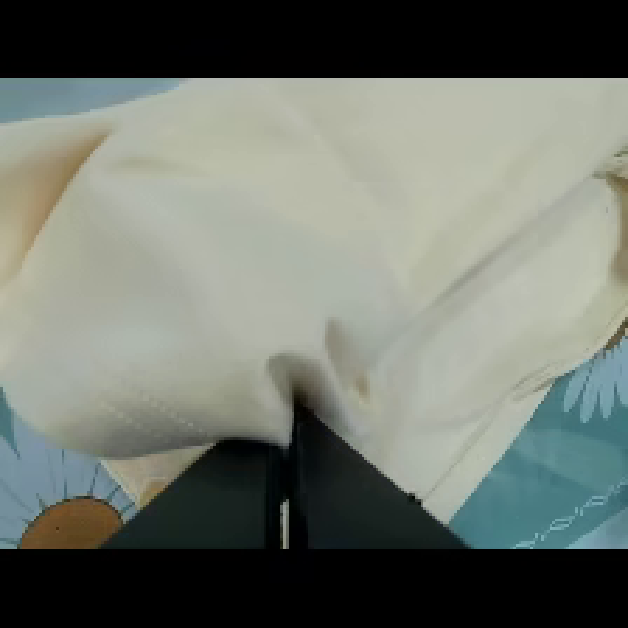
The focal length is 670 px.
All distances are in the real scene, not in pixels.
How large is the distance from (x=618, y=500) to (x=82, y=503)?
0.34 m

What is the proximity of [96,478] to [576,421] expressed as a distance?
11.01 inches

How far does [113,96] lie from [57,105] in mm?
18

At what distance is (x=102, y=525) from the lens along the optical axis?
9.40 inches

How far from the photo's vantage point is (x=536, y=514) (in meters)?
0.38

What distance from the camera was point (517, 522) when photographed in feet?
1.23

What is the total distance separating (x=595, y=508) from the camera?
415 millimetres

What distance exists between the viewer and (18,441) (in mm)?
220

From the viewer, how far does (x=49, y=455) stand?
0.23 metres

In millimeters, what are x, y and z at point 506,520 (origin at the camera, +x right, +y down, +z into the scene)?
(117, 107, 370)

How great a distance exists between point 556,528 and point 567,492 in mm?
22

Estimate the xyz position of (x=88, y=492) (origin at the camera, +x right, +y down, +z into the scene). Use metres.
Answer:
(-0.071, 0.058, 0.234)

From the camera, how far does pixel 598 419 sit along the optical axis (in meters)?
0.40

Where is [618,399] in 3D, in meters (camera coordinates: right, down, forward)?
(0.197, 0.045, 0.407)

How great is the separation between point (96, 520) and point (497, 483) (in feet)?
0.72

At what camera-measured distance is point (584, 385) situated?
1.273ft

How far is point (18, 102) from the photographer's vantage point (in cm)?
20.5
